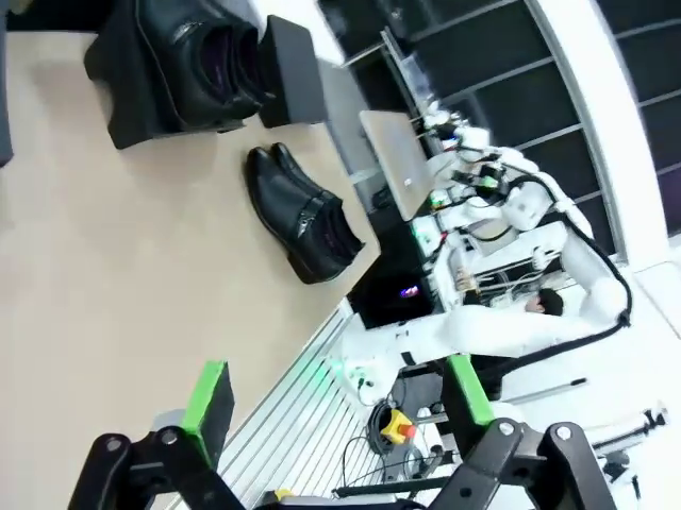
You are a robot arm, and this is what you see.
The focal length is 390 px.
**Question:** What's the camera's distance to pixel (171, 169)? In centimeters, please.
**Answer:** 50 centimeters

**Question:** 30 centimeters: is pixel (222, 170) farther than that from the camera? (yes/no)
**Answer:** yes

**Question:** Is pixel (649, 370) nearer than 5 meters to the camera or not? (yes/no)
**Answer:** yes

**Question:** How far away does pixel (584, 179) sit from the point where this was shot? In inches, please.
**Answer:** 148 inches

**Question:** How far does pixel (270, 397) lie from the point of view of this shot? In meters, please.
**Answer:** 0.73 meters

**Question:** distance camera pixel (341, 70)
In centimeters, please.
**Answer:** 438 centimeters

